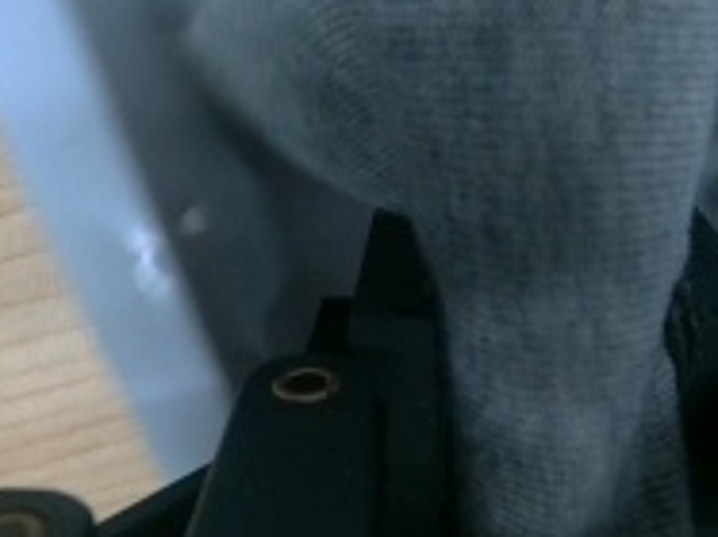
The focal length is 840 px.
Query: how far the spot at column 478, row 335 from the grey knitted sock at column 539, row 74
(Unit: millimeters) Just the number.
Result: 24
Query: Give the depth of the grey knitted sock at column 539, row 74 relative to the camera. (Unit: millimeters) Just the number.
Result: 66
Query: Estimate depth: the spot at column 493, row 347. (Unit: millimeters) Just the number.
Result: 74
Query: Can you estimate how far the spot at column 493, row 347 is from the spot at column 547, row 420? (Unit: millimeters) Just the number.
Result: 8
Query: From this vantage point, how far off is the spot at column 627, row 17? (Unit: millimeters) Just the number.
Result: 64
